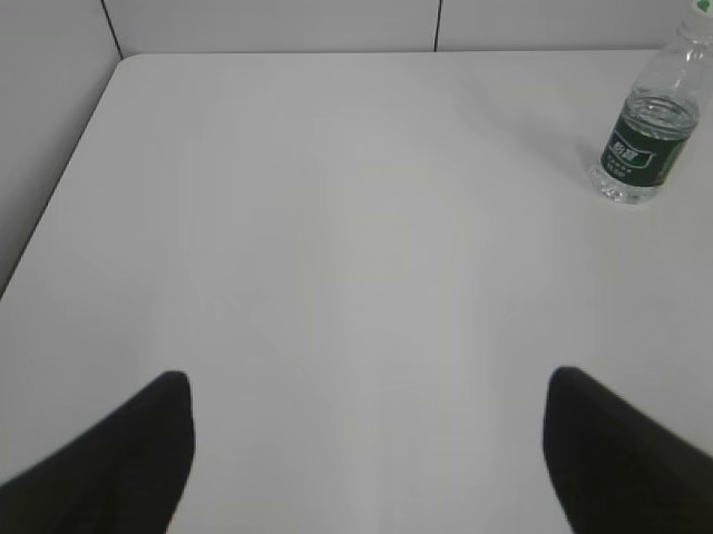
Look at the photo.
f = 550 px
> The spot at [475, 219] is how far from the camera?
Around 491 millimetres.
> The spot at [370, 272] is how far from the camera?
Around 449 millimetres.
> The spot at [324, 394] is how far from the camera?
Around 376 millimetres.
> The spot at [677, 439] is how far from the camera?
Around 89 millimetres.
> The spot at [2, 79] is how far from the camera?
Around 476 millimetres.
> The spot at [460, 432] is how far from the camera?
Around 358 millimetres.
